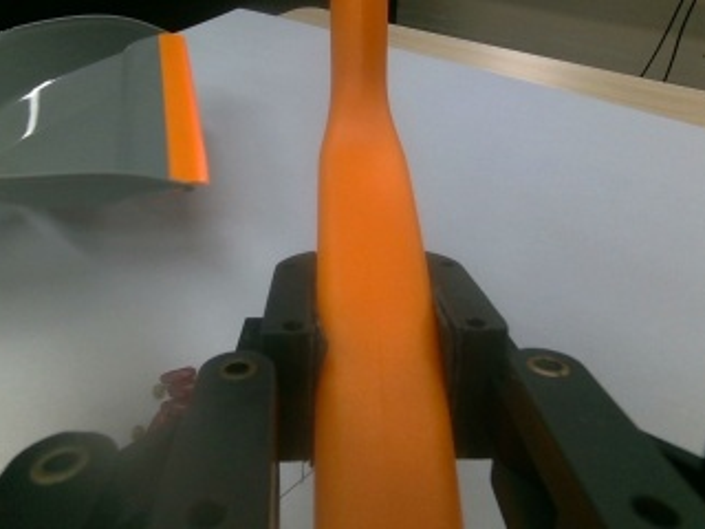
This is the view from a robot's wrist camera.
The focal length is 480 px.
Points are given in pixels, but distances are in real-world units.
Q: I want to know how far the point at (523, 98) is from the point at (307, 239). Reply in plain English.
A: Around 8.1 inches.
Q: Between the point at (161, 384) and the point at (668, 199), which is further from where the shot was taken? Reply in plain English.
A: The point at (668, 199) is more distant.
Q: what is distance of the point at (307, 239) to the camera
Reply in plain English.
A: It's 9.9 inches away.
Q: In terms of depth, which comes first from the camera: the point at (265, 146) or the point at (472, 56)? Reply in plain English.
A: It looks like the point at (265, 146) is nearer.
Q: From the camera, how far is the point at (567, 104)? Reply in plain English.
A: Around 13.4 inches.
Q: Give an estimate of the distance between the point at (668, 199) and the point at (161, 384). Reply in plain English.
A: Roughly 10.5 inches.
